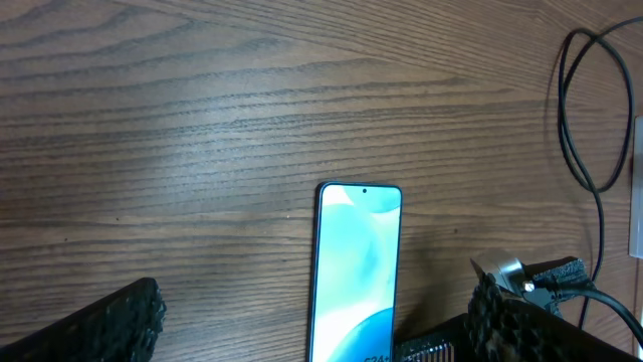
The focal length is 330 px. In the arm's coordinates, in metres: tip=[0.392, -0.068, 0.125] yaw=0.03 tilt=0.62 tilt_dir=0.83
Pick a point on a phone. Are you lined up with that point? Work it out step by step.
Phone: pixel (358, 209)
Spot straight below the gripper: (228, 227)
Error right in the picture ~ 0.095 m
Error up in the picture ~ 0.009 m
Picture right, in the arm's axes = (cos(yaw), sin(yaw)) = (cos(0.03), sin(0.03)) = (1.000, 0.030)
Picture up, in the arm's axes = (-sin(yaw), cos(yaw)) = (-0.030, 1.000)
Move = error right * picture right + error up * picture up = 0.095 * (1.000, 0.030) + 0.009 * (-0.030, 1.000) = (0.095, 0.012) m
Target = tip + move = (0.392, -0.068) + (0.095, 0.012) = (0.487, -0.056) m
Length of the move = sqrt(0.095**2 + 0.012**2) = 0.096 m
Lined up (within 0.02 m)? 0.096 >= 0.02, so no
